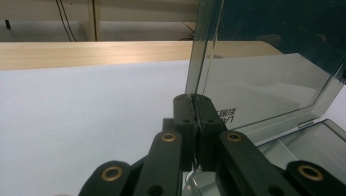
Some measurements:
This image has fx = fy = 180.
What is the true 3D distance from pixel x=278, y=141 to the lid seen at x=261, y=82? 63 millimeters
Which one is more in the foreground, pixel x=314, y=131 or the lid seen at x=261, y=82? the lid seen at x=261, y=82
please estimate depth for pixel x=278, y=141 167 millimeters
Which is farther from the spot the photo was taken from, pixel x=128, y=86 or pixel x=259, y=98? pixel x=128, y=86
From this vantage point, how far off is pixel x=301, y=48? 145 millimeters
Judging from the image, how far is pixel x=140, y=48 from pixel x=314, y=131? 295 millimeters
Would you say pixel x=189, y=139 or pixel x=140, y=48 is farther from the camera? pixel x=140, y=48
